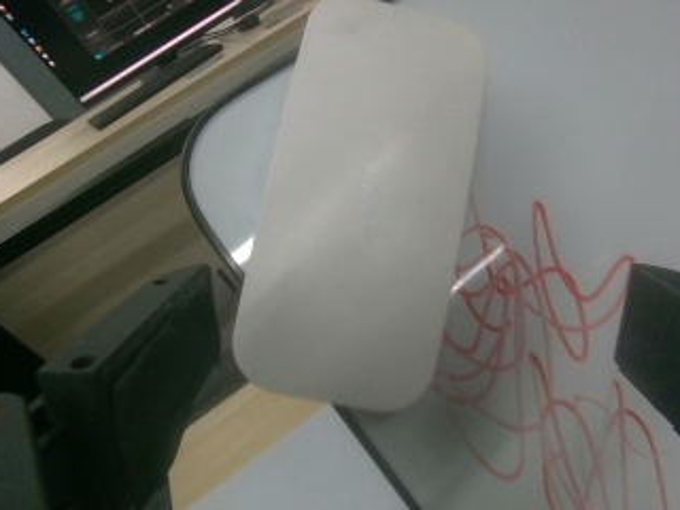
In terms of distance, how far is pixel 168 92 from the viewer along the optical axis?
1.26 metres

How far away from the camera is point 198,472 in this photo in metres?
0.41

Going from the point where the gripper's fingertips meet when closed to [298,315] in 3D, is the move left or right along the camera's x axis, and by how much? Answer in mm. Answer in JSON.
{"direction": "left", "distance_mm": 31}

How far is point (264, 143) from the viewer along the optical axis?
0.17 m

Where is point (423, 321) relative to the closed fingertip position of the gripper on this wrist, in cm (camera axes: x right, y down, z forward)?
(1.2, 1.6, 4.5)

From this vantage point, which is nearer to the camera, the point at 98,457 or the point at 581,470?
the point at 98,457

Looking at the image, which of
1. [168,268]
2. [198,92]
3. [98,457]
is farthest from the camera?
[168,268]

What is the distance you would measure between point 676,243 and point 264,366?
0.16 meters

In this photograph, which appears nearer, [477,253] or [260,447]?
[477,253]

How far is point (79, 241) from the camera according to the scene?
50.40 inches

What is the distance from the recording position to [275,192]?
16.6 cm

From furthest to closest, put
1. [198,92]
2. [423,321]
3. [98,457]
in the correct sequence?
1. [198,92]
2. [423,321]
3. [98,457]

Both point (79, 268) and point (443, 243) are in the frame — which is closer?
point (443, 243)

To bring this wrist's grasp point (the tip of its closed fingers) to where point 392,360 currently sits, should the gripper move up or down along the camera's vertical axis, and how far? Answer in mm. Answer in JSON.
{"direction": "down", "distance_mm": 28}

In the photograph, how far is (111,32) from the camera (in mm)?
1403

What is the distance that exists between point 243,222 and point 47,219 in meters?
0.88

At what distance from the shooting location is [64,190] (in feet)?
3.89

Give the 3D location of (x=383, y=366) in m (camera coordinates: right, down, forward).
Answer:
(0.015, 0.038, 0.157)

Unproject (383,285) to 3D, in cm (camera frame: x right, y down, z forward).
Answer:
(1.5, 1.1, 15.7)

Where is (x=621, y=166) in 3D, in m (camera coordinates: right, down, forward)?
(0.111, -0.035, 0.173)

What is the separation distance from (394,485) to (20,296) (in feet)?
4.62

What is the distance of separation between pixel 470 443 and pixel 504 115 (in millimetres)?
123

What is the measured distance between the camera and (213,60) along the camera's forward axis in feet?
4.31

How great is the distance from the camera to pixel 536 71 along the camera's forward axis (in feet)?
0.58

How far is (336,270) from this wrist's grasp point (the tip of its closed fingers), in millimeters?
49

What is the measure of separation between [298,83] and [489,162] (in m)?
0.08

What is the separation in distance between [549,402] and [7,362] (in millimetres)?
1137
